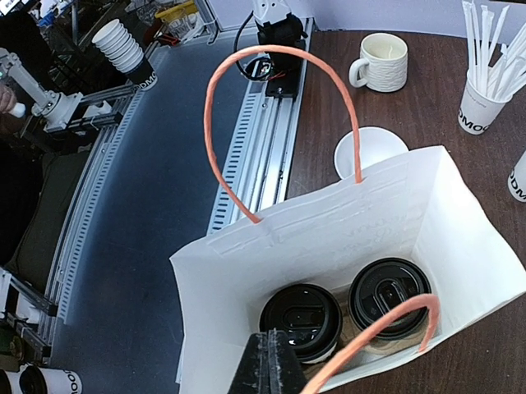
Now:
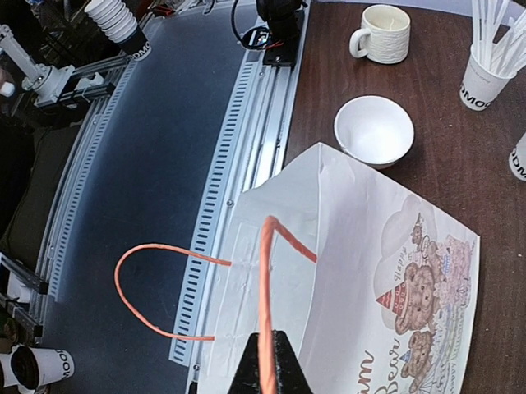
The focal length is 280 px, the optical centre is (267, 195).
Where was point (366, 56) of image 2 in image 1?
[365, 85]
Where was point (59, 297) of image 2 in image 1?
[68, 320]
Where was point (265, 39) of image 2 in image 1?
[267, 70]
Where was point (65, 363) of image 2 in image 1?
[73, 383]
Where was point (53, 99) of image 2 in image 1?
[62, 126]
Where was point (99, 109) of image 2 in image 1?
[107, 137]
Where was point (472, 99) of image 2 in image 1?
[470, 124]
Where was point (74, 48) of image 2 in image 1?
[82, 71]
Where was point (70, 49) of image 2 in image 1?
[78, 72]
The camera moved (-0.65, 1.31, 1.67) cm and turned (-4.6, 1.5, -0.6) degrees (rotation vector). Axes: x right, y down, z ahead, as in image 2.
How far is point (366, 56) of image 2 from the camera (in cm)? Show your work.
Match in image 1: (365, 85)
Lens distortion: too large to triangulate
Estimated depth: about 49.1 cm
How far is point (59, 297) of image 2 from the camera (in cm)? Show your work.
Match in image 1: (68, 320)
Lens distortion: too large to triangulate
Estimated depth: about 47.4 cm
